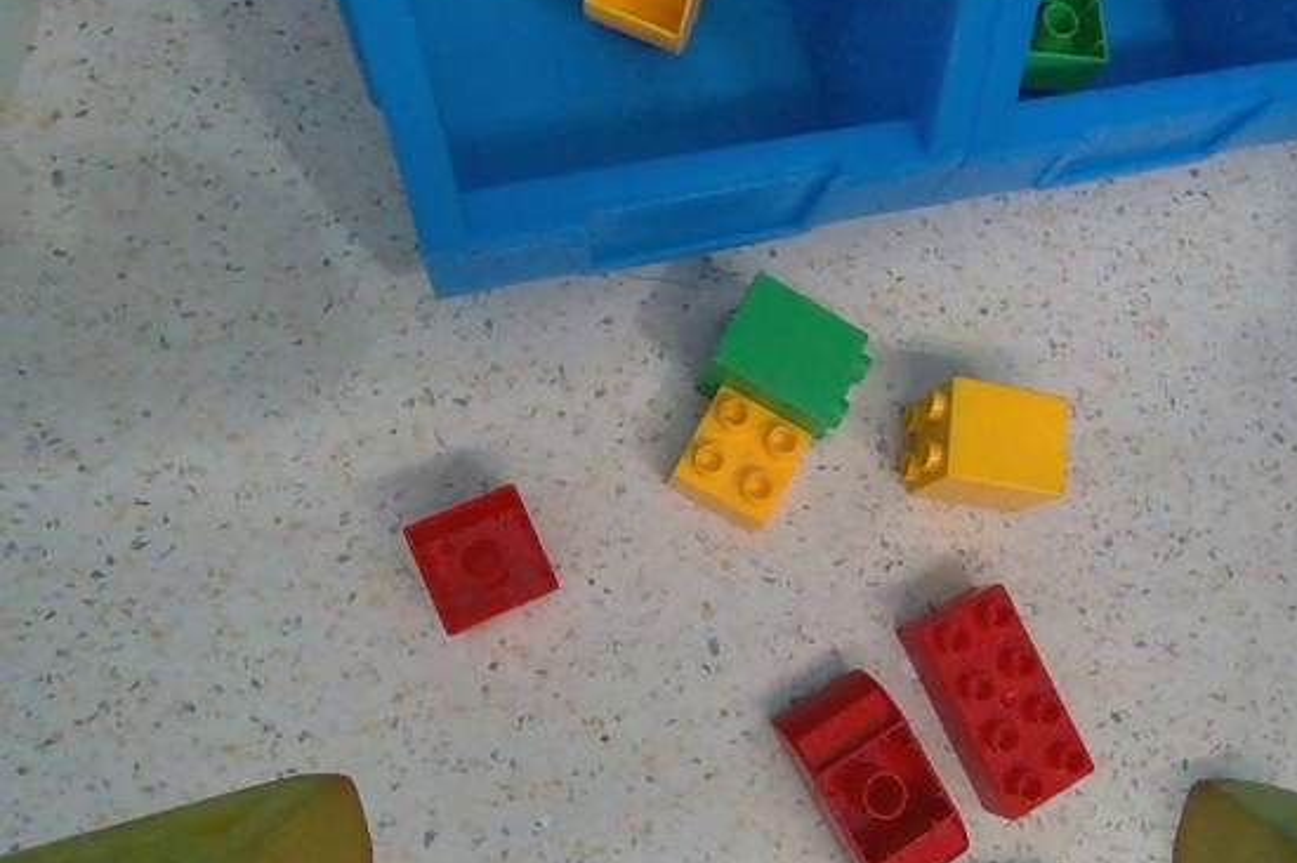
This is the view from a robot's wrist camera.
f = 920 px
Query: If the small red square lego seen at x=479, y=552 is tapped gently on its left side as the camera sees it, so it shifts a bit, are the green lego seen at x=793, y=357 and the small red square lego seen at x=479, y=552 further apart or closer together afterwards?
Result: closer together
Query: If tape were laid horizontally from the left edge of the picture, which would it reach using less tape, the green lego seen at x=793, y=357 or the green brick seen at x=1071, y=45?
Result: the green lego
